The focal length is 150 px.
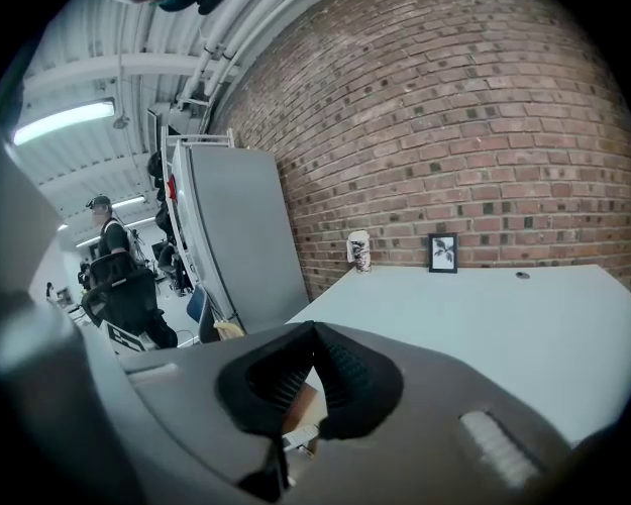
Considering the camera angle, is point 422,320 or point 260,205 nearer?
point 422,320

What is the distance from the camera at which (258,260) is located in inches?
30.58

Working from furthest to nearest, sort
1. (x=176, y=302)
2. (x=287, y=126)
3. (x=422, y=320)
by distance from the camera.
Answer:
(x=176, y=302) > (x=287, y=126) > (x=422, y=320)

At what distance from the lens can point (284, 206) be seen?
904 millimetres

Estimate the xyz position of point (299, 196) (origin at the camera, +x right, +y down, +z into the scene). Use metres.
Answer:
(-0.099, -0.346, 0.906)

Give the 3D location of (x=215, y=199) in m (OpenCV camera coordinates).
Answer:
(-0.450, -0.239, 0.595)

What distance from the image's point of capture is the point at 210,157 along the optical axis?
1.819ft

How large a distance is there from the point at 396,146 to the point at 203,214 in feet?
2.785

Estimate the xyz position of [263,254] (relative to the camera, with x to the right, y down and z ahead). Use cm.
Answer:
(-28.2, 0.9, 79.6)

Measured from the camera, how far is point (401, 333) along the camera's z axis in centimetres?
31.6

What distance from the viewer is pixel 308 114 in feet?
2.176

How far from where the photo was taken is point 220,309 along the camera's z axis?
620 millimetres

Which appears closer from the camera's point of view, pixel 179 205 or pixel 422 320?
pixel 422 320

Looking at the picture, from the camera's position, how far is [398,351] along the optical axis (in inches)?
2.43

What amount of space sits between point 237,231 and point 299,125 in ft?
2.258

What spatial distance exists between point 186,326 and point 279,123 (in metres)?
3.012

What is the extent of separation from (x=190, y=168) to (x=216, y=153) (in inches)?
6.05

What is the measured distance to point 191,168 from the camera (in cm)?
49.7

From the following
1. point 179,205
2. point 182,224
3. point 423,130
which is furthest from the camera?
point 182,224

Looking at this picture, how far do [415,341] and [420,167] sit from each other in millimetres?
590

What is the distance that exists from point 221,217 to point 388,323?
756mm

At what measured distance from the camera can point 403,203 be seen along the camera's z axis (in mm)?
568

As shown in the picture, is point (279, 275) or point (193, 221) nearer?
point (193, 221)
